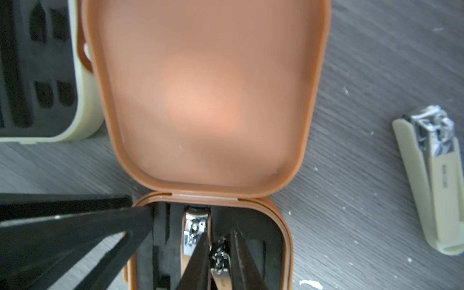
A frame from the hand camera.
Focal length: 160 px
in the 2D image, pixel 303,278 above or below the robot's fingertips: Below.
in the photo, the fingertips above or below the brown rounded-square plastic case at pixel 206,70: Below.
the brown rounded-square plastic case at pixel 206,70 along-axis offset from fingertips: 2 cm.
